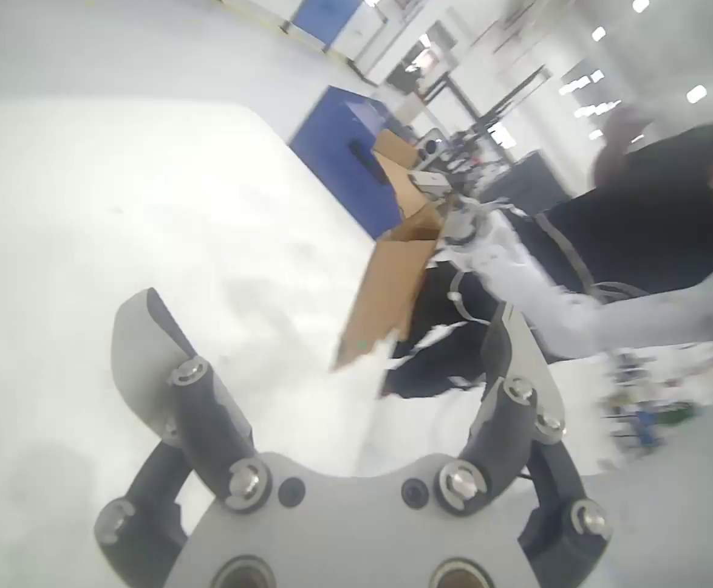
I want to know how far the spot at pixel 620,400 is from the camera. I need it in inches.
178.2 in.
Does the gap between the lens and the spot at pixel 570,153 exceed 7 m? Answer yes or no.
No.
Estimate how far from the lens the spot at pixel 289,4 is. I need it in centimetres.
358.9 cm.
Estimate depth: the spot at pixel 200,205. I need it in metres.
0.412 m.
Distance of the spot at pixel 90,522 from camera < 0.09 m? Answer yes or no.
No.
